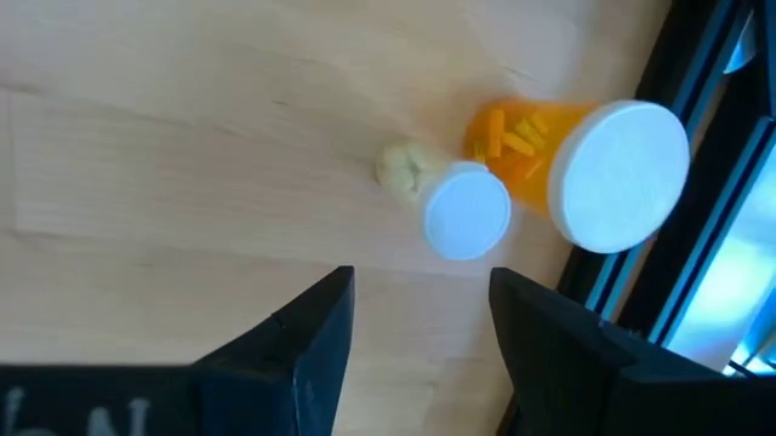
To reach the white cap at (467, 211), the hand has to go right.
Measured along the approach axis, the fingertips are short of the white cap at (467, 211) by 12 mm.
